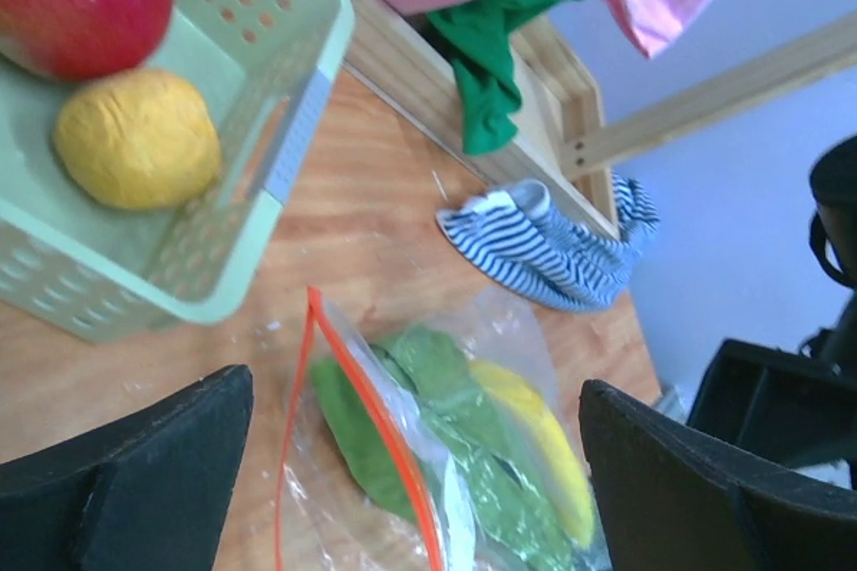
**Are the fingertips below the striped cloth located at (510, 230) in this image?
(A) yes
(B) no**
(A)

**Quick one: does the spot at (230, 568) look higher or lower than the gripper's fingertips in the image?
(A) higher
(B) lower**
(B)

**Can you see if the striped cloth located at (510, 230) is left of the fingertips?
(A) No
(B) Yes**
(A)

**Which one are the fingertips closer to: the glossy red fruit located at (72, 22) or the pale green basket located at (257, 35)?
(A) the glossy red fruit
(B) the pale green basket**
(A)

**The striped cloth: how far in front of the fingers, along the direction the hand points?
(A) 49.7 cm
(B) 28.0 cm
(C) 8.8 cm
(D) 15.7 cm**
(B)

